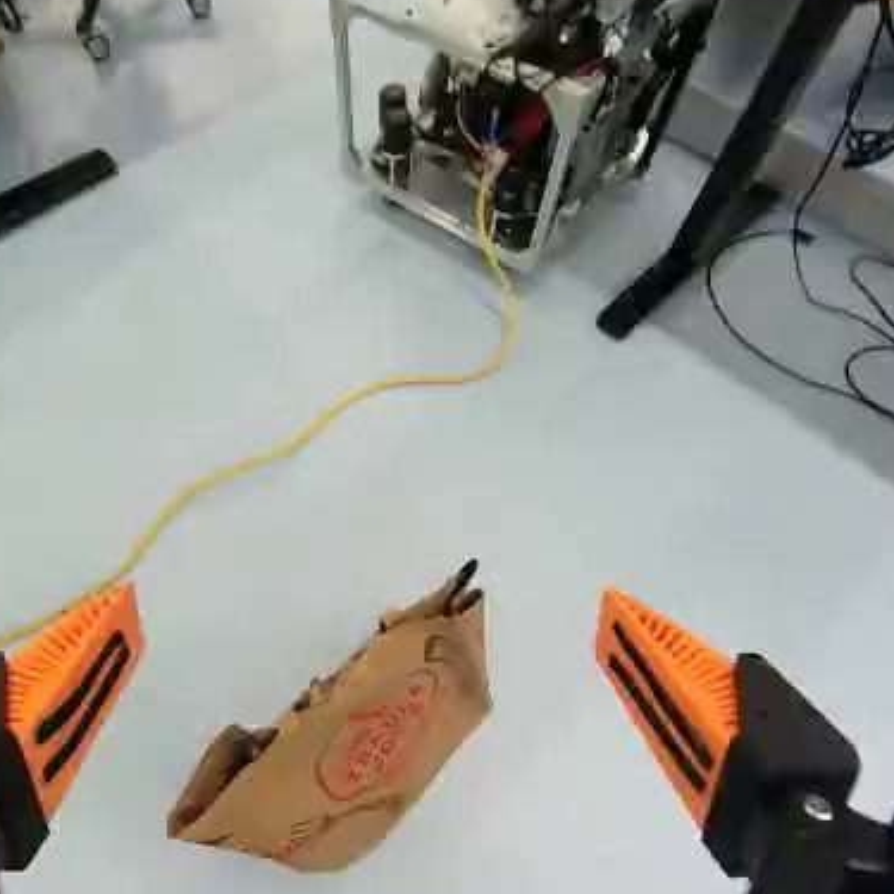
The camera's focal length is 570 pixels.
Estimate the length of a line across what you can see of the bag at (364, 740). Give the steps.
Actual size: about 33.5 cm
Endpoints: (219, 847), (487, 651)
Size in pixels = sqrt((487 - 219)^2 + (847 - 651)^2) = 332 px
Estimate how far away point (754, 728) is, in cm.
12.0
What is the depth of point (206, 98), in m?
1.482
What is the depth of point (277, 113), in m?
1.445
